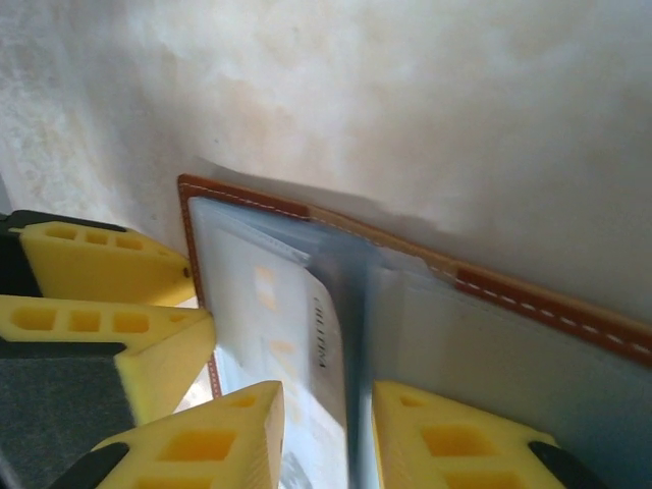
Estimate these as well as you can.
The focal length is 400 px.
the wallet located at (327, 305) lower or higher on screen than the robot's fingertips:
higher
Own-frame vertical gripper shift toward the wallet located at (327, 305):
up
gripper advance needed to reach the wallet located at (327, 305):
0.007 m
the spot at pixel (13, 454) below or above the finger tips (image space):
below
